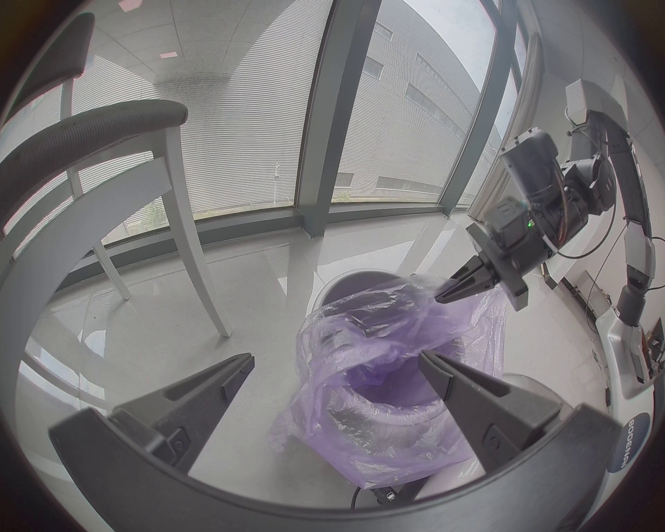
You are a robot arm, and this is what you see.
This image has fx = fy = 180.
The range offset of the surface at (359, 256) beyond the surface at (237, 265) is 17.6 cm.
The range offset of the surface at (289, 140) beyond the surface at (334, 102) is 14.3 cm.
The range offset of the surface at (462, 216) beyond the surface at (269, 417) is 140.1 cm.
